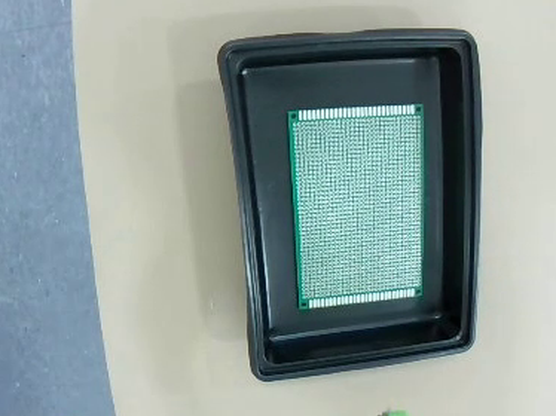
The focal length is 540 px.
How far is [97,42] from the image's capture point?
0.28 m

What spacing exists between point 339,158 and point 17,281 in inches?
44.56

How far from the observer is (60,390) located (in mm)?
1272

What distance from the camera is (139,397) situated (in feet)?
1.08

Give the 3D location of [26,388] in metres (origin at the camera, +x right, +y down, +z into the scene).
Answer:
(-0.672, 0.475, 1.262)

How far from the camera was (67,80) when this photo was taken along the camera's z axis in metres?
1.10

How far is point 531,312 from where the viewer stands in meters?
0.35

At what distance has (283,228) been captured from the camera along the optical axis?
0.31m

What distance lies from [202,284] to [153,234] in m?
0.04

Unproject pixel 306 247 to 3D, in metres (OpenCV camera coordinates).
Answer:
(0.017, 0.023, 0.315)

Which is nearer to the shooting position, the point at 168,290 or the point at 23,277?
the point at 168,290

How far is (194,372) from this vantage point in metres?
0.33

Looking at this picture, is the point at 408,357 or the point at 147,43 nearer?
the point at 147,43

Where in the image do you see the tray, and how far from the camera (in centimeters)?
(247, 211), 27.6 centimeters

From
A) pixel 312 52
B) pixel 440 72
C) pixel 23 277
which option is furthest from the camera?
pixel 23 277

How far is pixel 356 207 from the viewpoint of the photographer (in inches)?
12.30

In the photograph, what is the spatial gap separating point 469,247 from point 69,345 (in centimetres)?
118.6

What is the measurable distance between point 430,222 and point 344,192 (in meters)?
0.06
